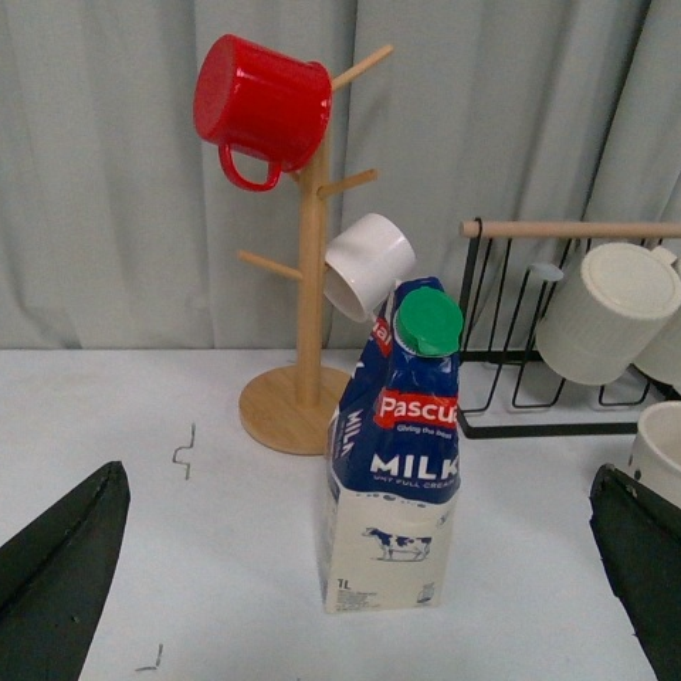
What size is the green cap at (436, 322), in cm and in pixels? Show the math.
True span ≈ 3.1 cm
Edge pixels: (396, 322), (463, 322)
Apparent span = 463 − 396 = 67 px
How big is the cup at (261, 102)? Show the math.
True span ≈ 8.4 cm
Edge pixels: (235, 184), (278, 53)
Apparent span = √((278 − 235)² + (184 − 53)²) = 138 px
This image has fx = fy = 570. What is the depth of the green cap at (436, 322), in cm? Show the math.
Depth = focal length × true span / apparent span = 570 × 3.1 / 67 = 26.4 cm
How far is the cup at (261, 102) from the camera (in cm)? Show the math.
Depth = focal length × true span / apparent span = 570 × 8.4 / 138 = 34.7 cm
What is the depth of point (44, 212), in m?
0.504
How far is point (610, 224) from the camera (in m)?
0.480
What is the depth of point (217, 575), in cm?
37.9
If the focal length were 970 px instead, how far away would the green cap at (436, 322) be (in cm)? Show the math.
Depth = focal length × true span / apparent span = 970 × 3.1 / 67 = 44.9 cm
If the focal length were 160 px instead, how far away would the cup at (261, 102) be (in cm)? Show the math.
Depth = focal length × true span / apparent span = 160 × 8.4 / 138 = 9.7 cm
